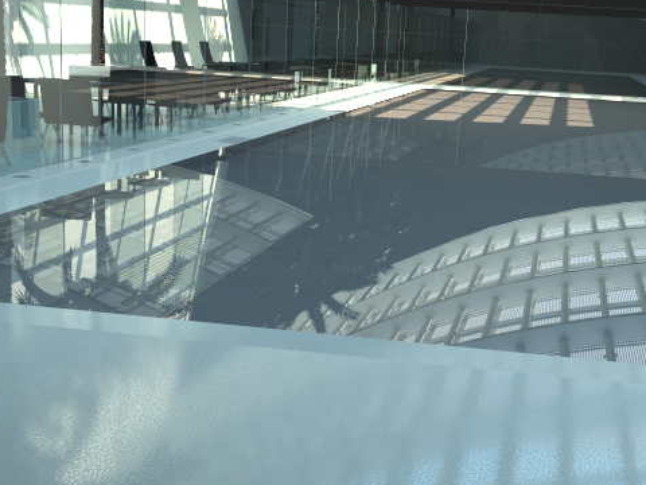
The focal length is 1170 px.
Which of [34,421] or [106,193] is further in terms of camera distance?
[106,193]

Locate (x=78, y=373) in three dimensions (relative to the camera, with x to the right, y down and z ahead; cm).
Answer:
(-119, 64, 574)

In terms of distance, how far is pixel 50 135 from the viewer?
13.9 m

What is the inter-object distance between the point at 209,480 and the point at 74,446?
651 millimetres

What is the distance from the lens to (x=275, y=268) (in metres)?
8.77

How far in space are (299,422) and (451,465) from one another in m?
0.78

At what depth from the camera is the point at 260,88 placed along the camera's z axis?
23237 mm

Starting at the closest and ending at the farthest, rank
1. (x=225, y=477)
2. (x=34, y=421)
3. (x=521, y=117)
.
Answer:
(x=225, y=477), (x=34, y=421), (x=521, y=117)

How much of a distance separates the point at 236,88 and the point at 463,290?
1379 centimetres

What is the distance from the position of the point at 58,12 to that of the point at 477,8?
102 feet

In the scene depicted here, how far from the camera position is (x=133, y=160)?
1499 cm

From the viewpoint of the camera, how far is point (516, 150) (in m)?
19.5

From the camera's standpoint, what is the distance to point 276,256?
9250 millimetres

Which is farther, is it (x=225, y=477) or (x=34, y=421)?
(x=34, y=421)

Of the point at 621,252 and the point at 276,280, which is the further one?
the point at 621,252

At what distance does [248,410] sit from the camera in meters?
5.29

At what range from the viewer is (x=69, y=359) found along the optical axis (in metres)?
5.99

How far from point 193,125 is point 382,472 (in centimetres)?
1505

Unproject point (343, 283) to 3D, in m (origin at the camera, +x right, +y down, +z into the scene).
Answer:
(0.15, 0.30, 8.37)

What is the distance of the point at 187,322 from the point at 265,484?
2697 millimetres

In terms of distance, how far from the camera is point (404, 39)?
140 ft

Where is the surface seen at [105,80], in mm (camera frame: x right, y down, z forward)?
(-2780, -2050, 15471)

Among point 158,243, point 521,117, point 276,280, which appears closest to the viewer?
point 276,280
